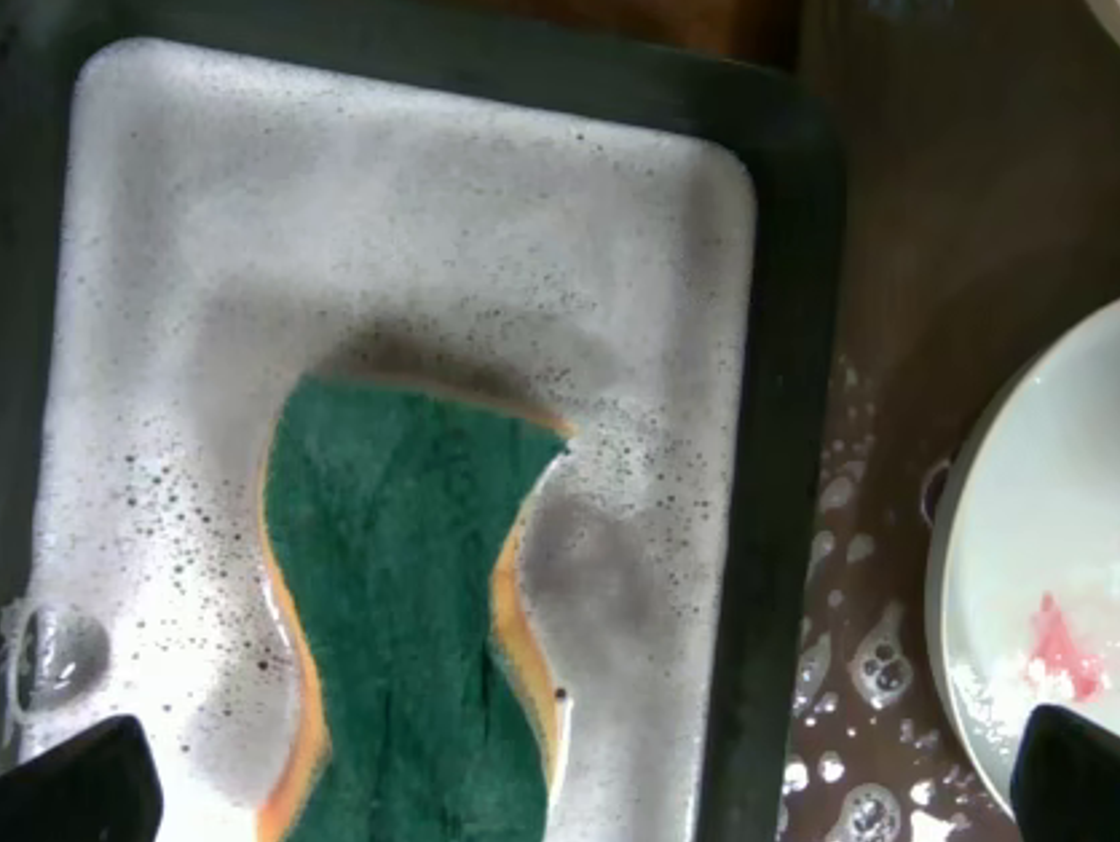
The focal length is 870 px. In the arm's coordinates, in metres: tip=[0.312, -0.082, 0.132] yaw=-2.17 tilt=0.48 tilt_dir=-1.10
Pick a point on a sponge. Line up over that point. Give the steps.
Sponge: pixel (403, 626)
Spot straight below the gripper: (473, 581)
Offset right in the image ~ -0.015 m
Offset up in the image ~ -0.010 m
Image right, in the arm's axes = (cos(yaw), sin(yaw)) = (cos(-2.17), sin(-2.17)) = (-0.564, -0.826)
Image up, in the arm's axes = (-sin(yaw), cos(yaw)) = (0.826, -0.564)
Move = offset right * image right + offset up * image up = -0.015 * (-0.564, -0.826) + (-0.010) * (0.826, -0.564) = (0.000, 0.018) m
Target = tip + move = (0.312, -0.082) + (0.000, 0.018) = (0.312, -0.064) m
Distance to move = sqrt(0.000**2 + 0.018**2) = 0.018 m
Lined up already (within 0.02 m)? 0.018 < 0.02, so yes
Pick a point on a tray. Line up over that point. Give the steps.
Tray: pixel (1, 371)
Spot straight below the gripper: (473, 581)
Offset right in the image ~ -0.105 m
Offset up in the image ~ 0.047 m
Image right, in the arm's axes = (cos(yaw), sin(yaw)) = (cos(-2.17), sin(-2.17)) = (-0.564, -0.826)
Image up, in the arm's axes = (-sin(yaw), cos(yaw)) = (0.826, -0.564)
Move = offset right * image right + offset up * image up = -0.105 * (-0.564, -0.826) + 0.047 * (0.826, -0.564) = (0.098, 0.060) m
Target = tip + move = (0.312, -0.082) + (0.098, 0.060) = (0.410, -0.022) m
Distance to move = sqrt(0.098**2 + 0.060**2) = 0.115 m
Lined up already (within 0.02 m)? 0.115 >= 0.02, so no
